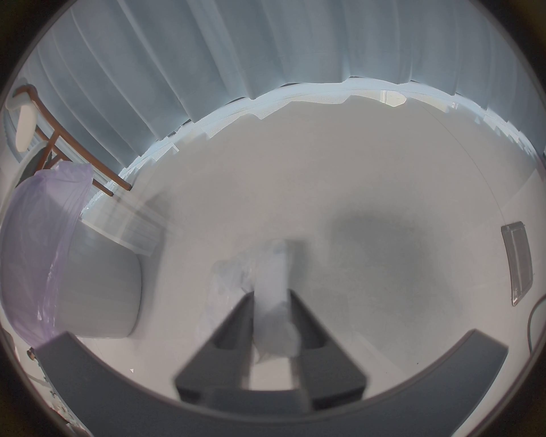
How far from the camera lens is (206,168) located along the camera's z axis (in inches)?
10.58

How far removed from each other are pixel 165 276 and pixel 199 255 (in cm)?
7.2

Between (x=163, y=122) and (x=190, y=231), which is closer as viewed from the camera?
(x=190, y=231)

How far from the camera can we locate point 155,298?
16.7cm

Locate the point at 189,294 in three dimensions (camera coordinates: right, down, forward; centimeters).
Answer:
(-10.3, 9.3, 15.5)

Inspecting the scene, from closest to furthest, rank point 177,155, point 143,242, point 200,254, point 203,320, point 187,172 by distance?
point 203,320
point 200,254
point 143,242
point 187,172
point 177,155

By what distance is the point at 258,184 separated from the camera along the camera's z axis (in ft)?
0.678

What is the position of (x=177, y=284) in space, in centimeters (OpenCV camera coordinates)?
(-12.9, 8.7, 16.8)

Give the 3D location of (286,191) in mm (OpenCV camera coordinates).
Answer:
(18, -35, 188)

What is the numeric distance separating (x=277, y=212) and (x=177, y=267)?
0.159 meters

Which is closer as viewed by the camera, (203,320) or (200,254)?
(203,320)

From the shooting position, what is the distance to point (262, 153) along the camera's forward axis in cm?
24.2

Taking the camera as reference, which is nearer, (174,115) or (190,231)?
(190,231)

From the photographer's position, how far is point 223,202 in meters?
0.207

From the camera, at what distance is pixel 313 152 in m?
0.209

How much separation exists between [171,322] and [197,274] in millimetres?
78

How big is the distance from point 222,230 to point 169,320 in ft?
0.470

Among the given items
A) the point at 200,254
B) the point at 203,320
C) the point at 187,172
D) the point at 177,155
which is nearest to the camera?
the point at 203,320

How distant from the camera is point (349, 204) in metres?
0.154

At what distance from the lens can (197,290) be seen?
0.508ft

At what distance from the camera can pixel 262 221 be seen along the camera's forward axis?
0.174 metres

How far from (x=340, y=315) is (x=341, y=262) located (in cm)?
4.8

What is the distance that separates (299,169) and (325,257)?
12.4 centimetres
